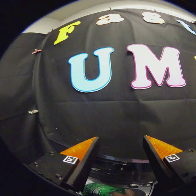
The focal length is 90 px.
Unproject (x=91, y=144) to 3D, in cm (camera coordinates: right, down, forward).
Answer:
(-1.3, 7.8, 11.6)

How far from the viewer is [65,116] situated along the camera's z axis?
636 mm

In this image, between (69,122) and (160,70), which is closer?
(160,70)

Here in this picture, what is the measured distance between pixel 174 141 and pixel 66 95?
0.832 m

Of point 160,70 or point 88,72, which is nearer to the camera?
point 160,70

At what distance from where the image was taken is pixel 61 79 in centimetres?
61.6

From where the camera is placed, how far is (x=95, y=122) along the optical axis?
1.800 ft

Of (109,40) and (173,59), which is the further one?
(109,40)

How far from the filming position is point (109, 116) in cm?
51.0

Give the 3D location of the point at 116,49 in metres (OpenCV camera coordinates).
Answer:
(0.090, -0.338, 0.464)

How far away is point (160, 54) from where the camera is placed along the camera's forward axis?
367 mm

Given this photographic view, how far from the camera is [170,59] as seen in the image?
0.347m

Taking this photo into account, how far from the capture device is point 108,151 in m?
0.541

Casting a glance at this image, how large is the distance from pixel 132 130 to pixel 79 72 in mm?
533

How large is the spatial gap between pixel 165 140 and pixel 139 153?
0.205m

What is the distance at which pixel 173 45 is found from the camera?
0.316 m

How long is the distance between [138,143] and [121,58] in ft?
1.996
